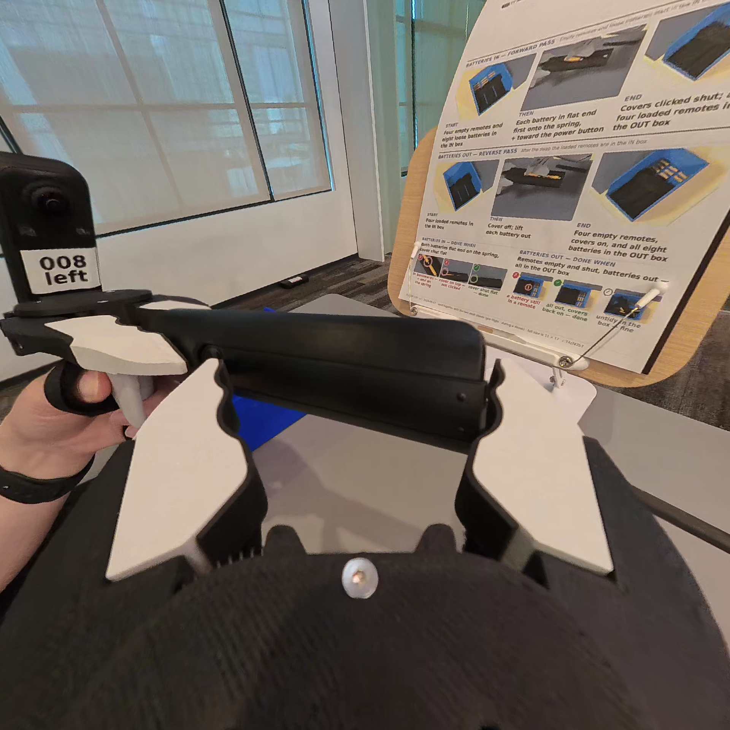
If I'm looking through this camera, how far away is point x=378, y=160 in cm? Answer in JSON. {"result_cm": 314.9}
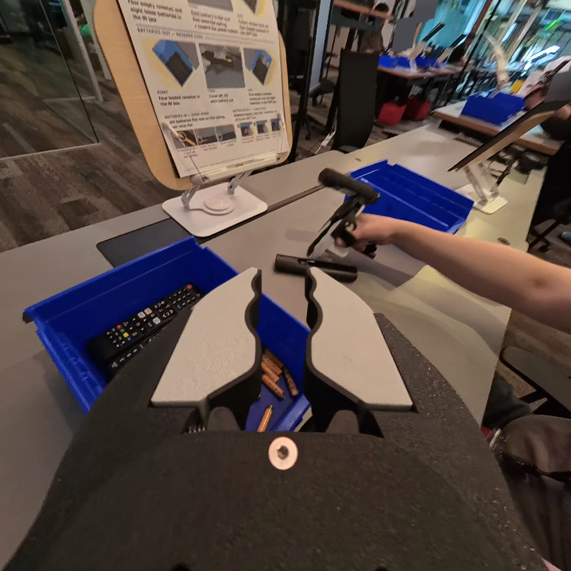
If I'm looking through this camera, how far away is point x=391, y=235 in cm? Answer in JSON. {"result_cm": 46.8}
